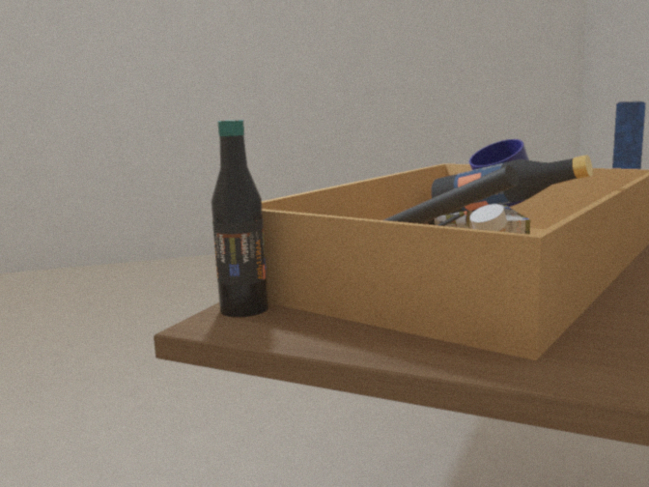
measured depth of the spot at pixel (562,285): 24.4 inches
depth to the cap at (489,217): 32.0 inches
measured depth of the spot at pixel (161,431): 67.5 inches
